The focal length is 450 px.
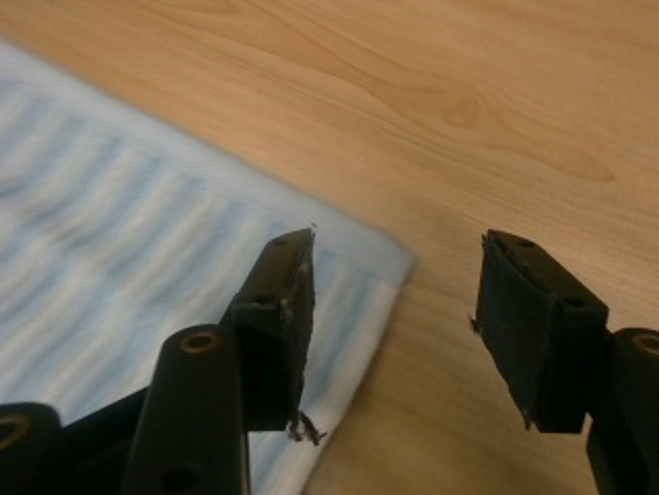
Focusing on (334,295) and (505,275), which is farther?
(334,295)

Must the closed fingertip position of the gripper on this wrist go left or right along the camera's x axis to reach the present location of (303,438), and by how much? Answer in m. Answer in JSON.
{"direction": "left", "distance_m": 0.023}

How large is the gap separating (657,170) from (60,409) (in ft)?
0.74

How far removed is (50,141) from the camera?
0.591 ft

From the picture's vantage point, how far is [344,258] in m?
0.16

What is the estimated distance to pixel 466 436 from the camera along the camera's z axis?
13.7 cm

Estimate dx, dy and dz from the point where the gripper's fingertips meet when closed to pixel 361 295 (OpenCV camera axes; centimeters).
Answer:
(-0.4, 1.0, 4.1)

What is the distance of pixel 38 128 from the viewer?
182 mm

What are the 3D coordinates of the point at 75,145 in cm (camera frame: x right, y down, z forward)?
(-9.9, -4.0, 17.9)

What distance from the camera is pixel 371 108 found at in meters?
0.18

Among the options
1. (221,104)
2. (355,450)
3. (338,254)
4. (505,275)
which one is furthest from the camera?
(221,104)

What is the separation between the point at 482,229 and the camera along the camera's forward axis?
6.20 inches

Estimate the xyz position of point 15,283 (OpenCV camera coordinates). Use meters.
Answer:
(-0.109, 0.013, 0.161)

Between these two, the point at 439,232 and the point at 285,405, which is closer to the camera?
the point at 285,405

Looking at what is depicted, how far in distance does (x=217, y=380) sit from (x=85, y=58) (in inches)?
7.30

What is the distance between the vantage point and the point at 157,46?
19.3 cm

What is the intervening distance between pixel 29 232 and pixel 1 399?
58 mm

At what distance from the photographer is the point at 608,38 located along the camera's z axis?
0.18 metres

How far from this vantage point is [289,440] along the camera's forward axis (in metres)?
0.14

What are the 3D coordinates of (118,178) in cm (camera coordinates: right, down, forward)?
(-7.9, -2.6, 17.3)

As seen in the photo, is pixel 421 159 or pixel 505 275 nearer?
pixel 505 275

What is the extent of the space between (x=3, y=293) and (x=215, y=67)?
0.12 m

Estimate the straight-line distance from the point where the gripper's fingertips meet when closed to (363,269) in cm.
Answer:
4.4

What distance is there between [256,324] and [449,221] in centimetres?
10.4

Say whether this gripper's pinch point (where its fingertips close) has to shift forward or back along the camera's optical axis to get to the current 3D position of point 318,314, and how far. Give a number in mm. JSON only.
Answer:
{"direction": "forward", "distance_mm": 40}

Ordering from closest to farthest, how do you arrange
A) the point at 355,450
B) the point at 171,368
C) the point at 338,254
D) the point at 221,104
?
the point at 171,368
the point at 355,450
the point at 338,254
the point at 221,104

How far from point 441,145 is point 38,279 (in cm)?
15.3
